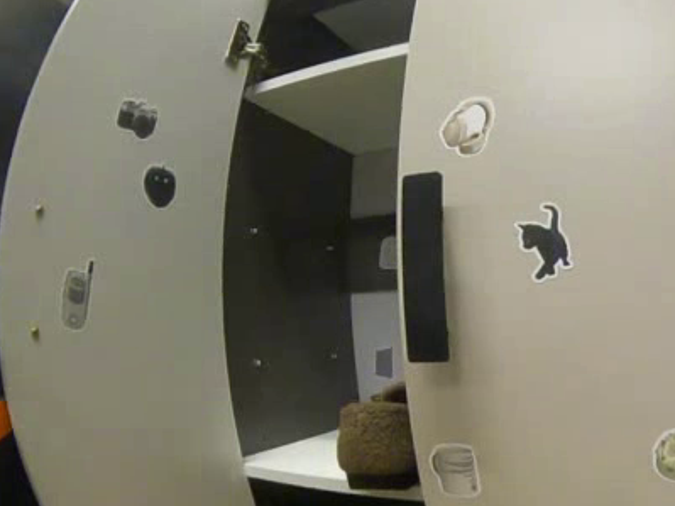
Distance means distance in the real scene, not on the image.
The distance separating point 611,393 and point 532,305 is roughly nine centimetres.
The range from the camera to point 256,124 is sixty-six centimetres.
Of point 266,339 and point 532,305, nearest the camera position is point 532,305.
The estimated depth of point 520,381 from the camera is thirty-seven centimetres.
